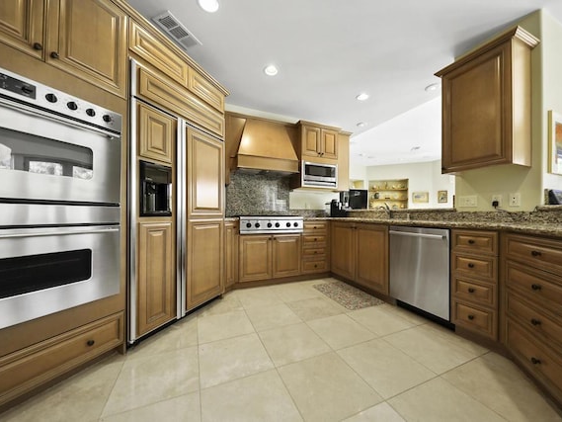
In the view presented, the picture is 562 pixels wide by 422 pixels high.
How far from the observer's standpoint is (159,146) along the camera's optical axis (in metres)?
1.68

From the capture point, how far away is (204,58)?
2.25 m

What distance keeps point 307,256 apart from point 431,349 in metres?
1.79

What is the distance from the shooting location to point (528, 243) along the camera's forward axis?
125cm

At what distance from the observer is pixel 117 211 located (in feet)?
4.56

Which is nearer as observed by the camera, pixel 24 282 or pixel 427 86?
pixel 24 282

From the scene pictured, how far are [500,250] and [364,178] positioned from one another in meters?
7.05

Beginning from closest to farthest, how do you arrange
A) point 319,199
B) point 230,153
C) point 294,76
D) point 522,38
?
1. point 522,38
2. point 294,76
3. point 230,153
4. point 319,199

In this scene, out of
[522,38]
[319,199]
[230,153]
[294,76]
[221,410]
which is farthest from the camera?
[319,199]

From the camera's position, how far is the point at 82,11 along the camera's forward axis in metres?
1.24

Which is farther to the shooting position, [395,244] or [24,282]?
[395,244]

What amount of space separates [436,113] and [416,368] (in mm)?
4125

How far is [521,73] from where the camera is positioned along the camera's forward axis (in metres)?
1.67

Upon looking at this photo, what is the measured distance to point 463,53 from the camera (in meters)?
2.12

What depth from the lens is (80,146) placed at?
1252 millimetres

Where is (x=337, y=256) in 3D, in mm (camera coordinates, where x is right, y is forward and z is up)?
(824, 3116, -661)

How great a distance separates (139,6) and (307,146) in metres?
2.33

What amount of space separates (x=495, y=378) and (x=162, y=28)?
11.4ft

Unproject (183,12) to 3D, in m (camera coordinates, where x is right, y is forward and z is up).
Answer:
(-0.77, 1.71, 1.57)

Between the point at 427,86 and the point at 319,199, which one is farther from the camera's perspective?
the point at 319,199

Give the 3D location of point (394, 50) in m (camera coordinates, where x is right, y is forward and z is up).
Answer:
(1.12, 2.10, 1.58)

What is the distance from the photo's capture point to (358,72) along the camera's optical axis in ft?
7.99

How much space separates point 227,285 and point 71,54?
2322mm
